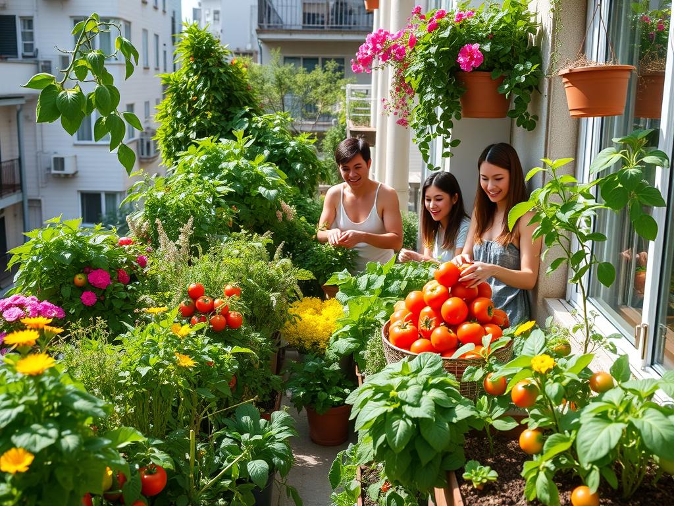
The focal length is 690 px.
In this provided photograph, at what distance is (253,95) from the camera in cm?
627

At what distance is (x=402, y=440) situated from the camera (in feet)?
5.64

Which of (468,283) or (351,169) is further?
(351,169)

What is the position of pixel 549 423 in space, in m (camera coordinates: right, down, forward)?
(0.51, 0.41, 1.66)

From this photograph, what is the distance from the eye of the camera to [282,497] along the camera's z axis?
9.37 feet

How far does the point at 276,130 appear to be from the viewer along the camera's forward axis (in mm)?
5867

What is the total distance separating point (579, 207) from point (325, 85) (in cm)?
2132

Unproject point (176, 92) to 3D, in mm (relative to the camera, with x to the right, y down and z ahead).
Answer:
(-1402, -1402, 6027)

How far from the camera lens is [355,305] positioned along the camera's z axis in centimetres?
310

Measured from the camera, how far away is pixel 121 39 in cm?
195

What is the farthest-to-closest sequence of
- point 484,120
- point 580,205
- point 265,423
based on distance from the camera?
point 484,120
point 265,423
point 580,205

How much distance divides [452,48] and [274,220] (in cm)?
179

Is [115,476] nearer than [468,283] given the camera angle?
Yes

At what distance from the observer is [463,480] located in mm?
1859

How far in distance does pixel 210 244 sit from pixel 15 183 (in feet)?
62.4

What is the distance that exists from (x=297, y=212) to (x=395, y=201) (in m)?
1.19

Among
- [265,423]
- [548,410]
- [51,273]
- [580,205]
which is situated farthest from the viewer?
[51,273]

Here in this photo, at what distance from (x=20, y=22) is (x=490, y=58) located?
71.6 feet

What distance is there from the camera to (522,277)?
3061 millimetres

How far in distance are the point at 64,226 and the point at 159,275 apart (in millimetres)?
516

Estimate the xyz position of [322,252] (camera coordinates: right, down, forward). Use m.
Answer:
(-0.10, 0.00, 4.62)

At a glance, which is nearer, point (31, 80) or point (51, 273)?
point (31, 80)

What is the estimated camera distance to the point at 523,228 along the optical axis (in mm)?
3098
